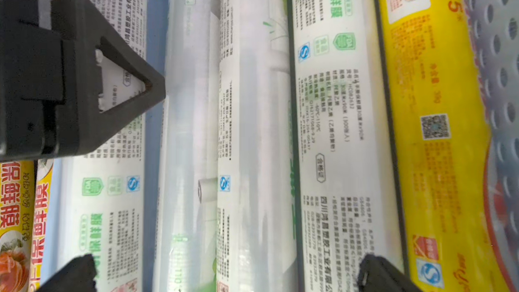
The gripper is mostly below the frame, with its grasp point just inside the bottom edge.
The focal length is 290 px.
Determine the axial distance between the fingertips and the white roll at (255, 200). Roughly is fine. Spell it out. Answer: fifty-eight millimetres
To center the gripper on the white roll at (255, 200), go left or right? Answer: right
